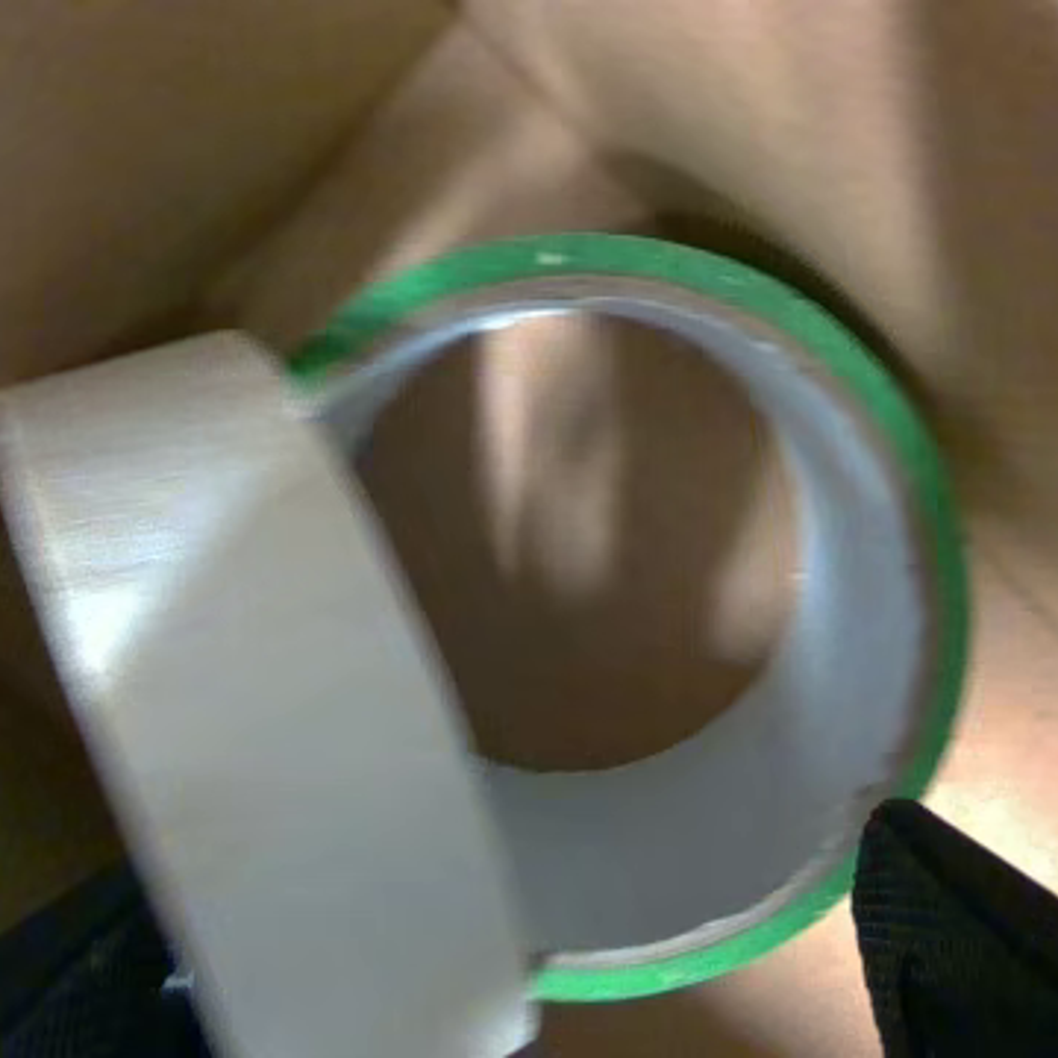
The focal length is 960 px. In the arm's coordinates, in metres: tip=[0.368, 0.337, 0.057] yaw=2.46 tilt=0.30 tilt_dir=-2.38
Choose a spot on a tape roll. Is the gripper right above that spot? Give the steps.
Tape roll: at (683, 850)
Where the gripper would land: (539, 677)
Offset right in the image ≈ 0.020 m
Offset up in the image ≈ -0.017 m
Image right, in the arm's axes = (cos(yaw), sin(yaw)) = (cos(2.46), sin(2.46)) = (-0.777, 0.630)
Image up, in the arm's axes = (-sin(yaw), cos(yaw)) = (-0.630, -0.777)
Move = offset right × image right + offset up × image up = 0.020 × (-0.777, 0.630) + (-0.017) × (-0.630, -0.777) = (-0.005, 0.026) m
Target = tip + move = (0.368, 0.337) + (-0.005, 0.026) = (0.363, 0.363) m
Distance to move = √((-0.005)² + 0.026²) = 0.026 m
Lined up (within 0.02 m)? 0.026 ≥ 0.02, so no
